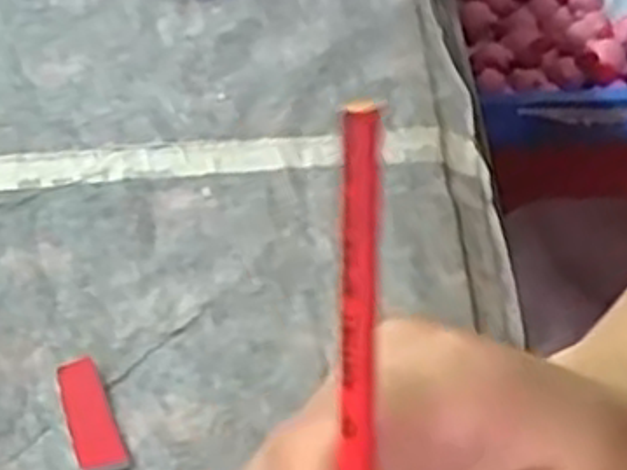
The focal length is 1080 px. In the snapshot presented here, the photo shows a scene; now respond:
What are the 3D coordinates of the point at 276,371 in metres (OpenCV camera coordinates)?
(-0.012, 0.044, 0.351)

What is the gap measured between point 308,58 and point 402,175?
0.280ft

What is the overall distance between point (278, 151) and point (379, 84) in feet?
0.189

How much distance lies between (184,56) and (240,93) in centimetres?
3.6

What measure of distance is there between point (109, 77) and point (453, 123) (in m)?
0.145

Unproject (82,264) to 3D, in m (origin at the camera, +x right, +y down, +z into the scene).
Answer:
(-0.083, 0.011, 0.385)

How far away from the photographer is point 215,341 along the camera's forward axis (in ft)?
1.181

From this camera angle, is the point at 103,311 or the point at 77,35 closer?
the point at 103,311

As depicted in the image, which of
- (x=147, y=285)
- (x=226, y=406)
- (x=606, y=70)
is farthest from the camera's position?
(x=606, y=70)

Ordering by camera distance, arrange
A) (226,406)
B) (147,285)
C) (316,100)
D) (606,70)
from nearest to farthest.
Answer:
(226,406) < (147,285) < (316,100) < (606,70)

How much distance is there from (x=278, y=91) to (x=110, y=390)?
0.527 ft

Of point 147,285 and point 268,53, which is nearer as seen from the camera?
point 147,285

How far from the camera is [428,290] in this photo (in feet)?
1.243

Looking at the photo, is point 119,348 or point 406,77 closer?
point 119,348

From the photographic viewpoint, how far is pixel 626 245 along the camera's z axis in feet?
3.970

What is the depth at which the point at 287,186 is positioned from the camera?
41.4cm

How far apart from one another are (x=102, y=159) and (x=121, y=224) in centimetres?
4.1

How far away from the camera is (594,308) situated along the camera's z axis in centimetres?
119.7

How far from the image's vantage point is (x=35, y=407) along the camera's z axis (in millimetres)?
342

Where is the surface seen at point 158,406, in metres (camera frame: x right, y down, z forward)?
(-0.050, 0.055, 0.343)

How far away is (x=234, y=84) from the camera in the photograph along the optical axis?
45.7 centimetres

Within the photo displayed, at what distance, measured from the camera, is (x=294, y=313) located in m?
0.369

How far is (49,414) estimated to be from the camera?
13.44 inches
